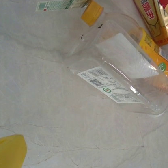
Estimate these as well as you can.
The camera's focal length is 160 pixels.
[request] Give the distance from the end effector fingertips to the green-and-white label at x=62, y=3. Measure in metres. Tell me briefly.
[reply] Estimated at 0.175 m.
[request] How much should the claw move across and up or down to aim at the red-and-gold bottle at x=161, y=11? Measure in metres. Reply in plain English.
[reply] 0.095 m to the right and 0.064 m up in the gripper frame.
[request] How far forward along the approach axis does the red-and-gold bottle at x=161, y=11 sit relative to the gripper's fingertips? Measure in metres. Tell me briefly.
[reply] 0.221 m ahead.
